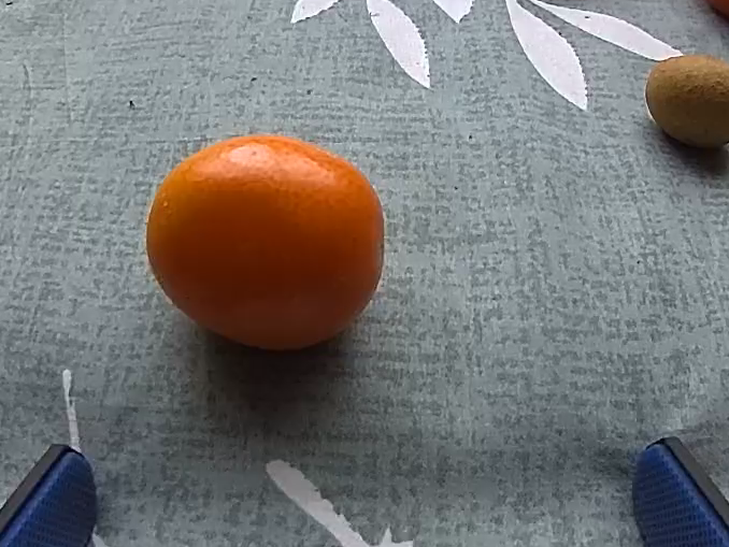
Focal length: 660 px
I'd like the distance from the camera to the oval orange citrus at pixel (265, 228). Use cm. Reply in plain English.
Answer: In camera coordinates, the oval orange citrus at pixel (265, 228) has a depth of 10.1 cm.
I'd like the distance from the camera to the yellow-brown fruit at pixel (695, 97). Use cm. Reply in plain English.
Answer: In camera coordinates, the yellow-brown fruit at pixel (695, 97) has a depth of 14.6 cm.
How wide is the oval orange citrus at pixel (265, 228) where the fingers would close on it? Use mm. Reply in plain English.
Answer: The oval orange citrus at pixel (265, 228) is approximately 40 mm in width.
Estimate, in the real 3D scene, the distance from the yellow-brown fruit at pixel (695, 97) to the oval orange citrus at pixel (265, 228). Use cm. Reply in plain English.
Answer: The yellow-brown fruit at pixel (695, 97) and the oval orange citrus at pixel (265, 228) sit about 11.3 cm from each other.
